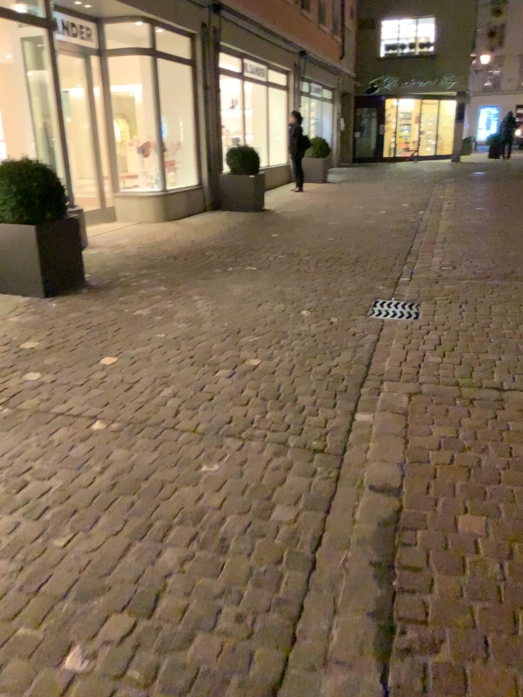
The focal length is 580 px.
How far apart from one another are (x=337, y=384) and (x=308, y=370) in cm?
24

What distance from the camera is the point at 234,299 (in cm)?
468

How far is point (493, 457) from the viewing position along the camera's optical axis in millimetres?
2406

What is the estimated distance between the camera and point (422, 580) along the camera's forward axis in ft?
5.79

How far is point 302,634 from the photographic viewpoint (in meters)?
1.60

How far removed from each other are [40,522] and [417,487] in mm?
1393

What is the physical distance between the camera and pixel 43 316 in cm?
425

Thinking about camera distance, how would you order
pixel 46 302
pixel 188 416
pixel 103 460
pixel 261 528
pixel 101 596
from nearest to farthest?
pixel 101 596, pixel 261 528, pixel 103 460, pixel 188 416, pixel 46 302

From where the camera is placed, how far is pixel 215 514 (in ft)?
6.81

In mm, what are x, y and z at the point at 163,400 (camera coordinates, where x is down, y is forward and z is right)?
(305, 2967, -497)

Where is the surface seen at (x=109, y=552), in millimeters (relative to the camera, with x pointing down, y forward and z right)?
(692, 1889, -494)

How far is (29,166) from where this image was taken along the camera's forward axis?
4.67 meters

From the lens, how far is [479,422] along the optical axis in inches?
107

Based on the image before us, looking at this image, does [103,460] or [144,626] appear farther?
[103,460]

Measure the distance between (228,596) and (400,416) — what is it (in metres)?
1.39

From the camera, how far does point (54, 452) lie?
2.48 meters

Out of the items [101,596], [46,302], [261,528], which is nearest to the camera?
[101,596]

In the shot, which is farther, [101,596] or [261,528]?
[261,528]

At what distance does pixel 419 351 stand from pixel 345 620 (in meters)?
2.23

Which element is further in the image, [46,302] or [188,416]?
[46,302]

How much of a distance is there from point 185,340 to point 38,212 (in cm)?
183

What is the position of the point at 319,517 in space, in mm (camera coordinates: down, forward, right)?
(632, 2072, 209)

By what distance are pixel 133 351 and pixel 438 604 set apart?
8.01ft
